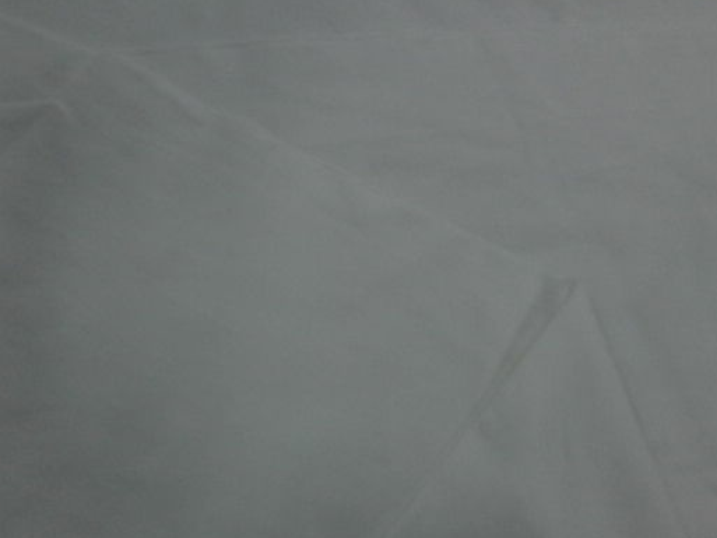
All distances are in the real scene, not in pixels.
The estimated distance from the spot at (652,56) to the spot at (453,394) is 168 millimetres.
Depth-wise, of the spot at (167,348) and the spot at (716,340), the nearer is the spot at (167,348).
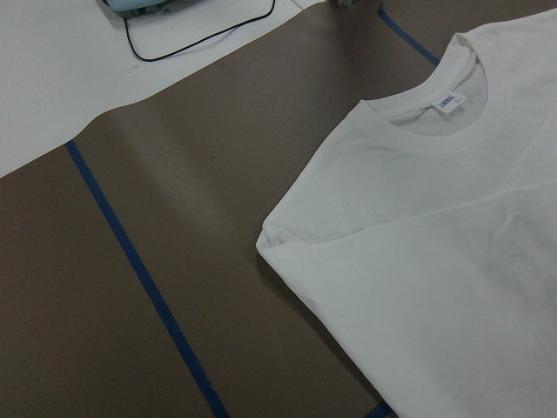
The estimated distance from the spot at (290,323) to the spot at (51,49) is 618 millimetres.
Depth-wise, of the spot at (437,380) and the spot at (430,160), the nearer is the spot at (437,380).
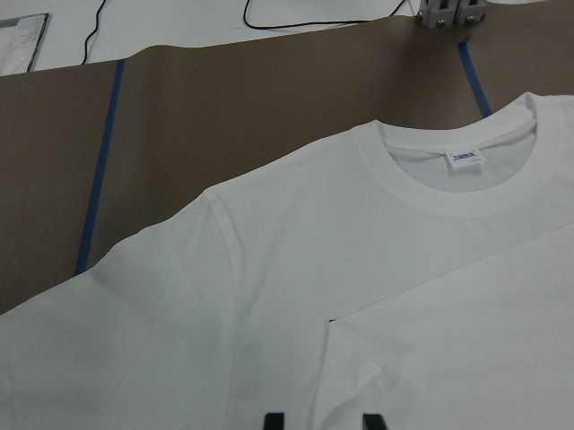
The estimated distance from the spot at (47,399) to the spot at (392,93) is 420 millimetres.
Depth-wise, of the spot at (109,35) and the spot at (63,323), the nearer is the spot at (63,323).
